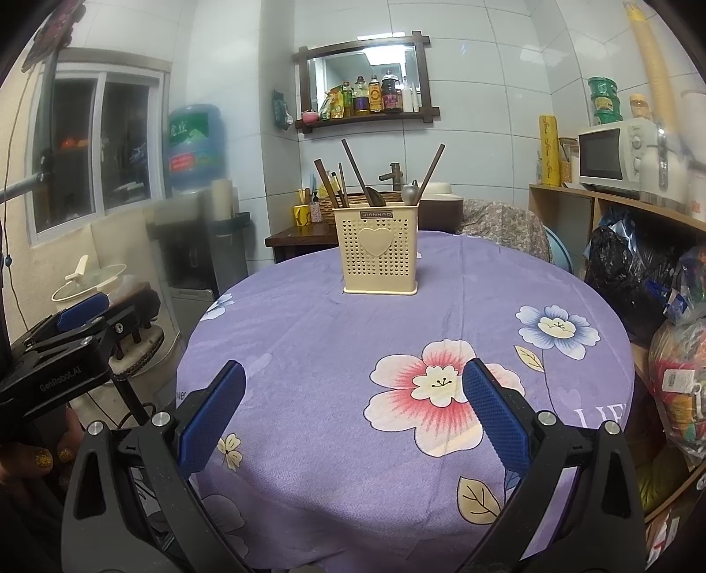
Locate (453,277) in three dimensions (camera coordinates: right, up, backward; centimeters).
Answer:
(20.0, 1.4, -52.4)

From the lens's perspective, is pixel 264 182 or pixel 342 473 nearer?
pixel 342 473

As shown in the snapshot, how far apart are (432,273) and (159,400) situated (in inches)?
50.37

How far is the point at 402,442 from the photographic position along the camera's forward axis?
0.649 feet

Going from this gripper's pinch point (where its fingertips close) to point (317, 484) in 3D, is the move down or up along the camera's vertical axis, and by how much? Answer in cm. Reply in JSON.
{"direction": "down", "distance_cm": 11.5}

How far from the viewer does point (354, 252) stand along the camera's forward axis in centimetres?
46.5

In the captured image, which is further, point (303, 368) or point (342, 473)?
point (303, 368)

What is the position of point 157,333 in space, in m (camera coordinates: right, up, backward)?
(-0.565, -0.141, -0.621)

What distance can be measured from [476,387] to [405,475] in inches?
4.97

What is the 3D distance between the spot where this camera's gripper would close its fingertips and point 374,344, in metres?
0.21

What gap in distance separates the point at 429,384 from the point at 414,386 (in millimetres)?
17

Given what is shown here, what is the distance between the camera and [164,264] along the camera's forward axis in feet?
3.49

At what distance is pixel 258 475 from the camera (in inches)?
6.70

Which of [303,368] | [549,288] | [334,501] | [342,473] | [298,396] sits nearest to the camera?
[334,501]

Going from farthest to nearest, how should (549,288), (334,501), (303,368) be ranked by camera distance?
(549,288)
(303,368)
(334,501)

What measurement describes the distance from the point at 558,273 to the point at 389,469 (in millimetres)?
560

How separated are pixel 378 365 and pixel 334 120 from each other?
4.352 ft

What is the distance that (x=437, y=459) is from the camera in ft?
0.57

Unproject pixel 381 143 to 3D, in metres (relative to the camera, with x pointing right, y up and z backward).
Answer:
(0.143, 0.750, -1.306)

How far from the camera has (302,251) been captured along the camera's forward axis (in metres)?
1.18

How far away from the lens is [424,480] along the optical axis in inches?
6.29

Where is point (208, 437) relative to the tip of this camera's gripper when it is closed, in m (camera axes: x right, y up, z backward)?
(-0.050, -0.015, 0.059)

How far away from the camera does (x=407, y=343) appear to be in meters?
0.34

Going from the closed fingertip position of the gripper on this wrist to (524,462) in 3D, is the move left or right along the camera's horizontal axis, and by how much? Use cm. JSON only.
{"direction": "right", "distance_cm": 4.7}

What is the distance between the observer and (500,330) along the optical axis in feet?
1.09

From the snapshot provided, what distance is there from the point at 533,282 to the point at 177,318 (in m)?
1.43

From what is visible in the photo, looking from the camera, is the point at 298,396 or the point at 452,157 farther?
the point at 452,157
